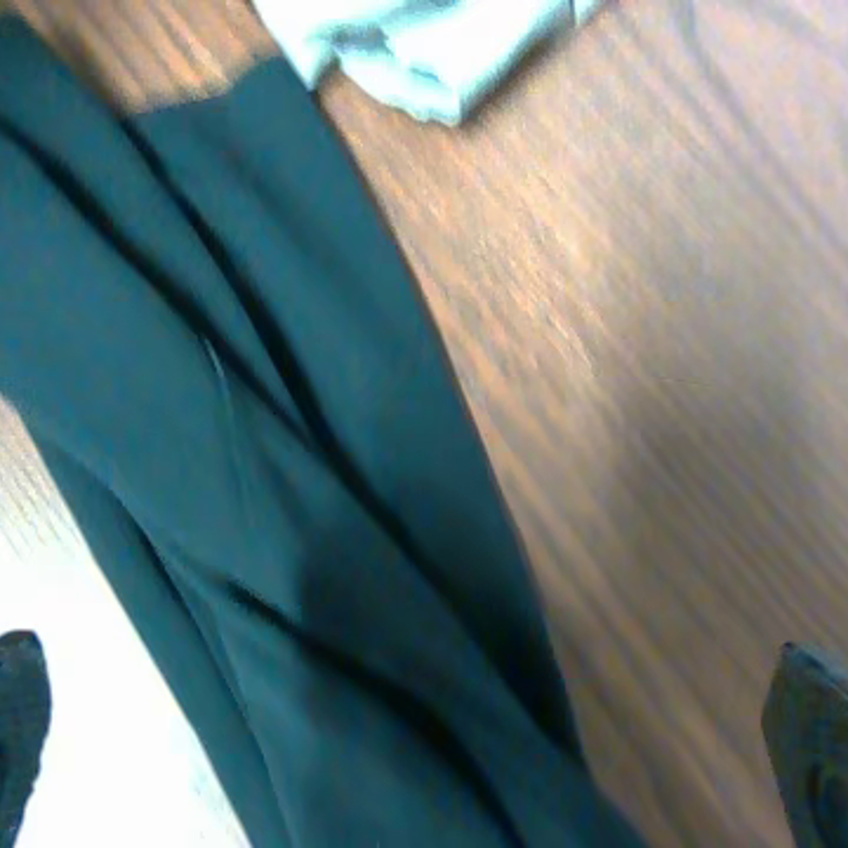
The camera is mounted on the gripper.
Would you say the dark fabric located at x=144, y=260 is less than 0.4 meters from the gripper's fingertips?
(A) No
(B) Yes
B

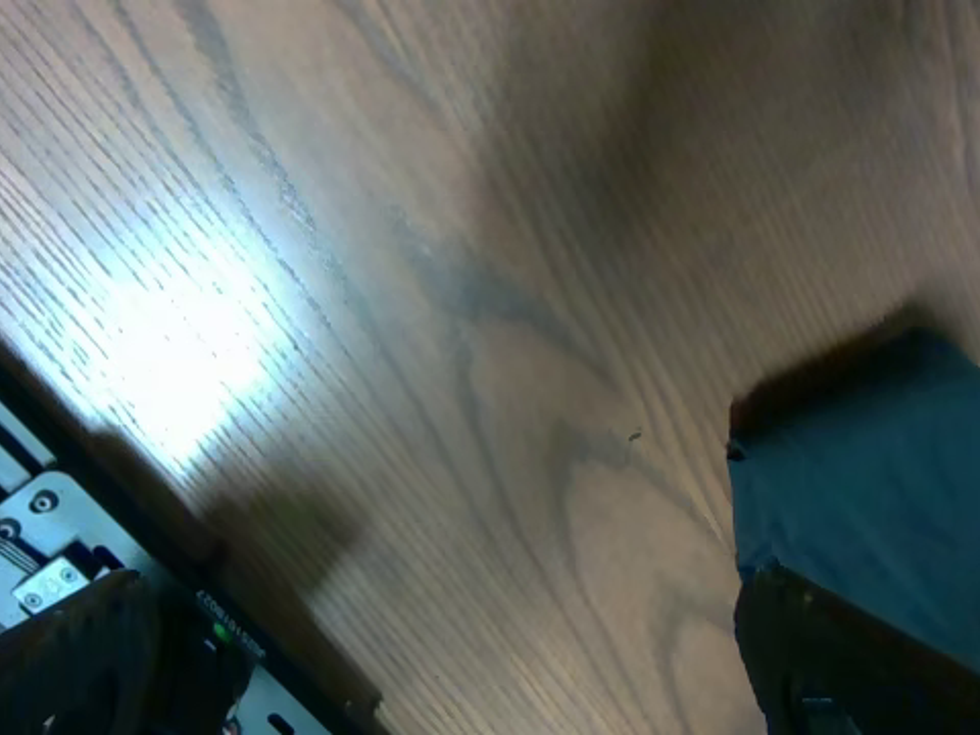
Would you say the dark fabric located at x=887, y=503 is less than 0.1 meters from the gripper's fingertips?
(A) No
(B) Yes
A

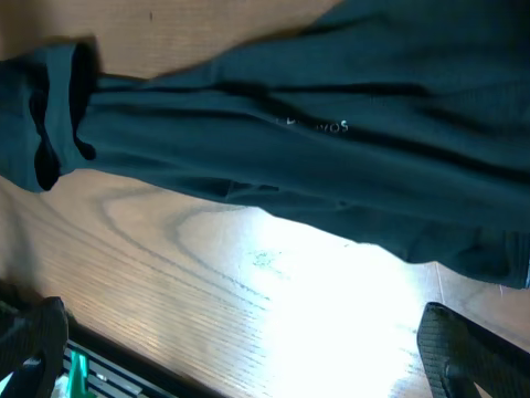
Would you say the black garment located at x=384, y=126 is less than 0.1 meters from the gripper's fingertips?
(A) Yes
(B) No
B

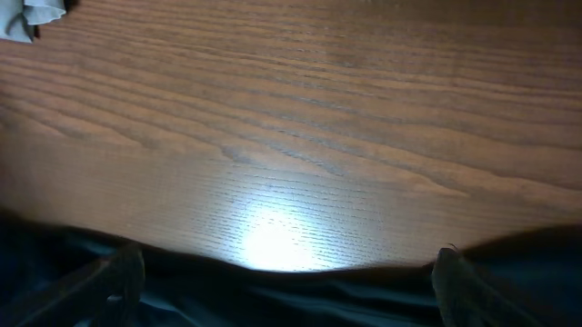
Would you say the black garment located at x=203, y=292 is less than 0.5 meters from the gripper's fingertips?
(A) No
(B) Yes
B

